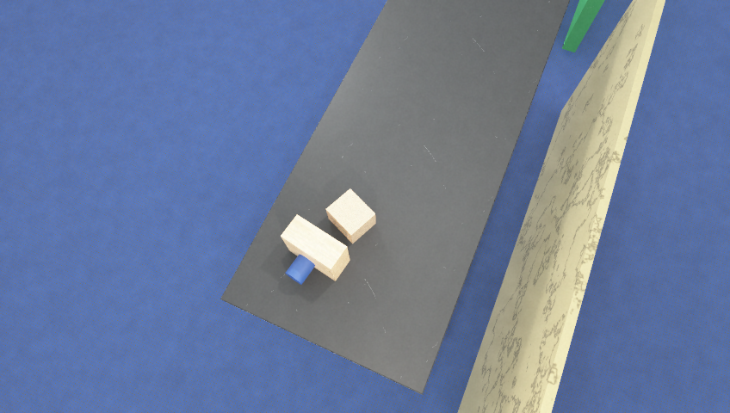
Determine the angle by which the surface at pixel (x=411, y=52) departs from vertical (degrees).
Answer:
90
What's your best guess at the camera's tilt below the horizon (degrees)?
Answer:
68
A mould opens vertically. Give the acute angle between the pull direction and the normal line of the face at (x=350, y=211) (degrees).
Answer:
0
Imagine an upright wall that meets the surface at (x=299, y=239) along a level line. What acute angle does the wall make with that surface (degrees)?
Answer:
90
